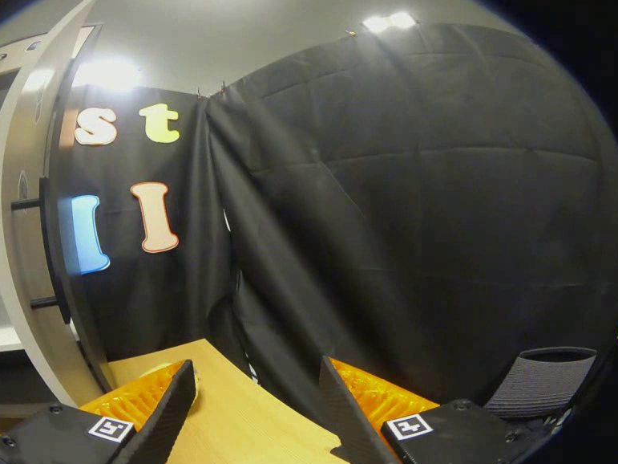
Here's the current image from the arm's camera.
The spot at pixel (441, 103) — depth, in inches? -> 19.9 in
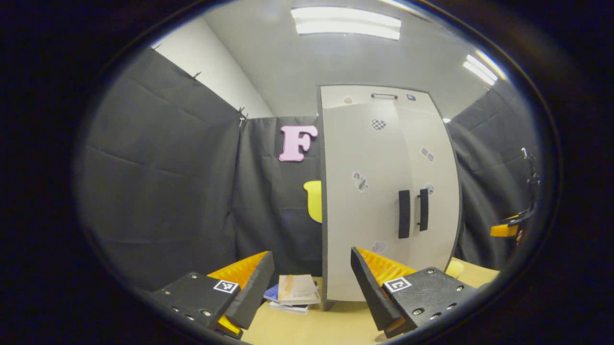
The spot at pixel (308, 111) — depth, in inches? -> 100.2 in
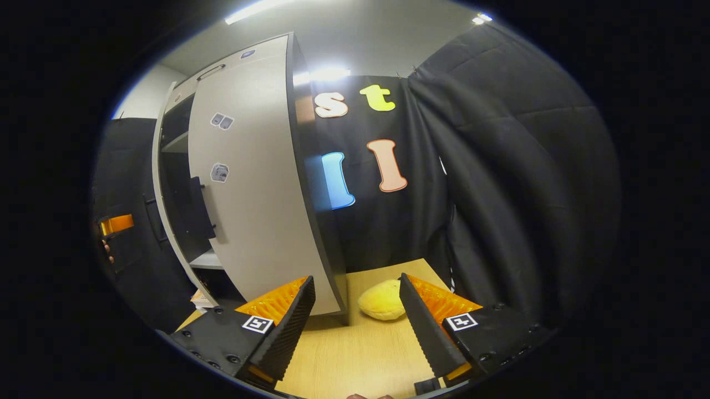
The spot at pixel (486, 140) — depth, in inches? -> 20.1 in
